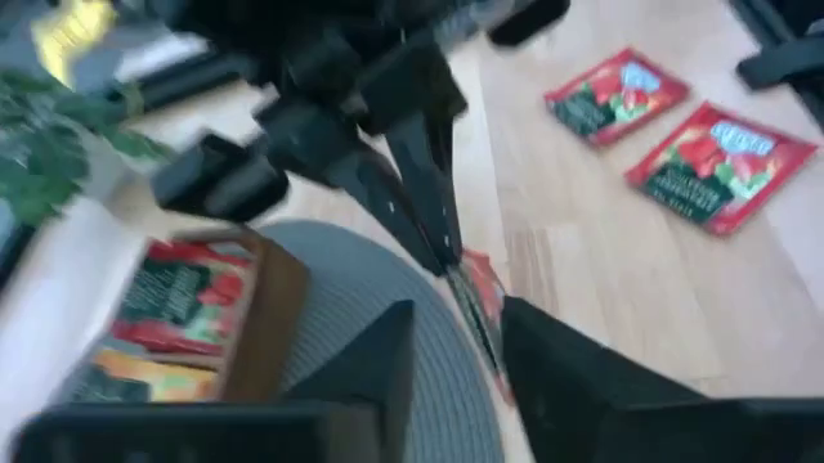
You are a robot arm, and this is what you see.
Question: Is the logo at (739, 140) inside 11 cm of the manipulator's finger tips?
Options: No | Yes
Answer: No

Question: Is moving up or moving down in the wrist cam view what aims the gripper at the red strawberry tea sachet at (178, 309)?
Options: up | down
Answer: down

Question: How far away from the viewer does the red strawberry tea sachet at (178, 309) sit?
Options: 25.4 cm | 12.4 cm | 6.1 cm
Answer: 25.4 cm

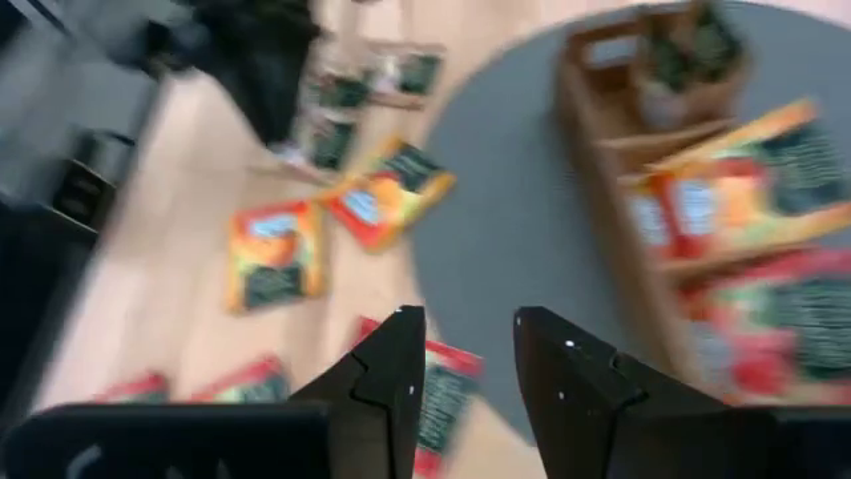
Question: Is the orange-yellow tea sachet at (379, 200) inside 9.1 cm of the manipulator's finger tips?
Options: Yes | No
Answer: No

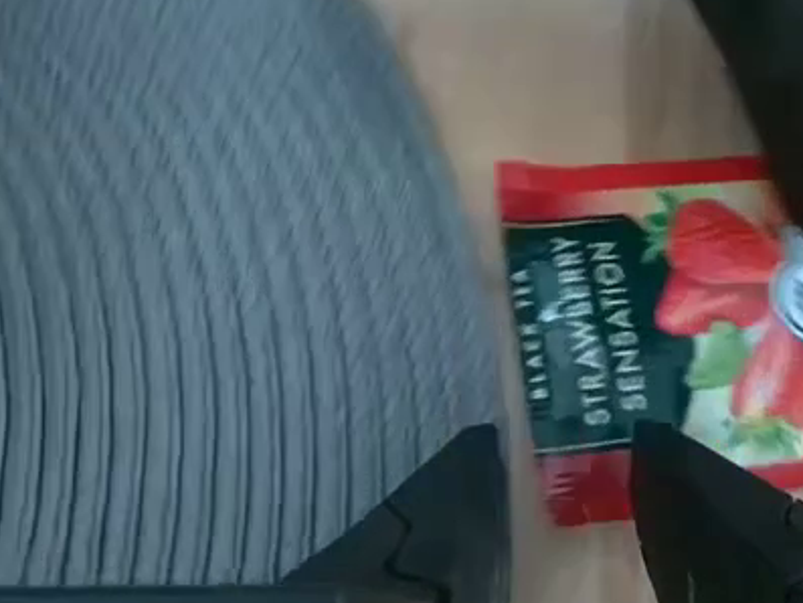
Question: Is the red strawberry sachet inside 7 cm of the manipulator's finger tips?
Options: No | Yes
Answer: Yes

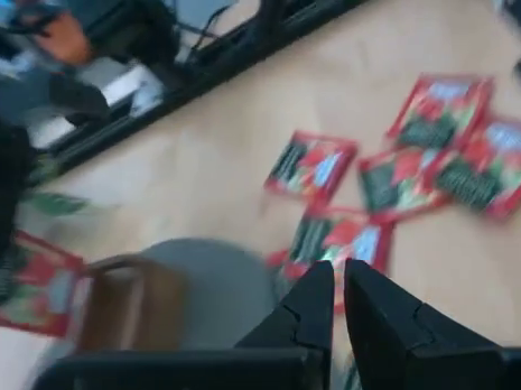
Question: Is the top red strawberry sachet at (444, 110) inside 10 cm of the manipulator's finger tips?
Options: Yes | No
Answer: No

